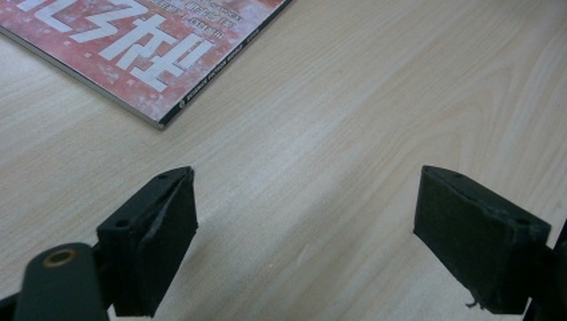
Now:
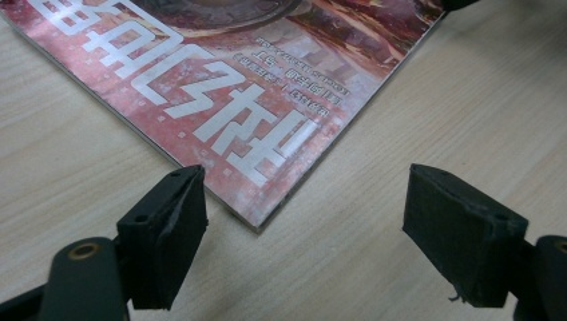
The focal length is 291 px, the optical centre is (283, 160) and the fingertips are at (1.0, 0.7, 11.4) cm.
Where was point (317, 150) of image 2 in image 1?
[212, 63]
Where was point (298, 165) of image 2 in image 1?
[195, 74]
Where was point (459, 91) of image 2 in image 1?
[342, 19]
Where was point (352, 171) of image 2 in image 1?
[246, 80]
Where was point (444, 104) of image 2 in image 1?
[328, 29]
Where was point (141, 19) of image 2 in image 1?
out of view
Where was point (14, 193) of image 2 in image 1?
out of view
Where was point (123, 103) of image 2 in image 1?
[28, 31]
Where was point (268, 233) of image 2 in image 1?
[171, 130]
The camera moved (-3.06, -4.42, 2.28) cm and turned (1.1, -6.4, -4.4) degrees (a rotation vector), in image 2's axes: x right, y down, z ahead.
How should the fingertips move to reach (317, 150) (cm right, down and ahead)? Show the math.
Match in image 1: (212, 63)
Lens distortion: small
Without the rotation = (212, 63) rotated by (-1.1, 6.4, 4.4) degrees = (253, 67)
Shift in y = 67 - 150 = -83 px
Pixels from centre = 67 - 160 = -93 px
Depth = (focal length × move down - pixels from centre × move ahead) / shift = (291 × (-4.42) - (-93) × 2.28) / (-83) = (-1286.22 - (-212.04)) / (-83) = -1074.18 / (-83) = 12.9 cm
Right of the camera = (x - centre x) × depth / focal length = (317 - 283) × 12.9 / 291 = 1.5 cm
Down from the camera = (y - centre y) × depth / focal length = (150 - 160) × 12.9 / 291 = -0.4 cm
Offset = (right, down, depth) - fingertips = (1.5, -0.4, 12.9) - (1.0, 0.7, 11.4) = (0.5, -1.1, 1.5) cm
Is that point where the fingertips would close? no
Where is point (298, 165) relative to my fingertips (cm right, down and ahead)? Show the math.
Match in image 1: (195, 74)
Lens distortion: small
Without the rotation = (195, 74) rotated by (-1.1, 6.4, 4.4) degrees = (236, 77)
Shift in y = 77 - 165 = -88 px
Pixels from centre = 77 - 160 = -83 px
Depth = (focal length × move down - pixels from centre × move ahead) / shift = (291 × (-4.42) - (-83) × 2.28) / (-88) = (-1286.22 - (-189.24)) / (-88) = -1096.98 / (-88) = 12.5 cm
Right of the camera = (x - centre x) × depth / focal length = (298 - 283) × 12.5 / 291 = 0.6 cm
Down from the camera = (y - centre y) × depth / focal length = (165 - 160) × 12.5 / 291 = 0.2 cm
Offset = (right, down, depth) - fingertips = (0.6, 0.2, 12.5) - (1.0, 0.7, 11.4) = (-0.4, -0.5, 1.1) cm
Is that point where the fingertips would close? maybe
